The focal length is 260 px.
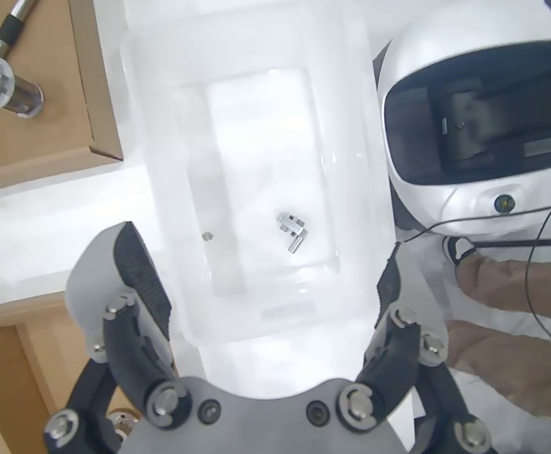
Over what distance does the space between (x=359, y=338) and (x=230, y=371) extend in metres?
0.19

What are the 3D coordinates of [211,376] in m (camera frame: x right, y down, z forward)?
(-0.087, 0.208, 0.346)

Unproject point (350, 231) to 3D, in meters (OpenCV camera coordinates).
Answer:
(0.098, 0.006, 0.355)

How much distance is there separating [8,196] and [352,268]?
46.3 cm

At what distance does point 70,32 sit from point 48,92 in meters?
0.08

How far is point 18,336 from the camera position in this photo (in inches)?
12.05

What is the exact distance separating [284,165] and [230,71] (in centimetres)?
13.4

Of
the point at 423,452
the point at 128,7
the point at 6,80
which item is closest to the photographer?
the point at 423,452

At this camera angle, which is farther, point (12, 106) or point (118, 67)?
point (118, 67)

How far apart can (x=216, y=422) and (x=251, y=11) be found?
0.39 metres

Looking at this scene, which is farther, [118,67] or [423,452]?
[118,67]

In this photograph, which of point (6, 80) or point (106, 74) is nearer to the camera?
point (6, 80)

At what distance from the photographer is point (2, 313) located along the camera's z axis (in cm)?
25.0

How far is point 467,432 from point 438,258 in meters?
1.13

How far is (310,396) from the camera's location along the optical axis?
0.06 metres

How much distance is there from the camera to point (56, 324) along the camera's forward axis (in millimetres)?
309

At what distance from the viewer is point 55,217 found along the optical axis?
0.976 ft

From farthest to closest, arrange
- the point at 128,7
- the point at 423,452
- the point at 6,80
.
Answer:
the point at 128,7 > the point at 6,80 > the point at 423,452

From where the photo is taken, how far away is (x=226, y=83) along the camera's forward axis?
317mm

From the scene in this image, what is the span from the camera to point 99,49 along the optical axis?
28.0 cm

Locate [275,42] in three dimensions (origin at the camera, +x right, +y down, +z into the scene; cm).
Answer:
(0.0, -22.5, 31.7)

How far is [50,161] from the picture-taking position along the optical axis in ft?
0.74

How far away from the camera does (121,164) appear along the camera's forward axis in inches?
12.03
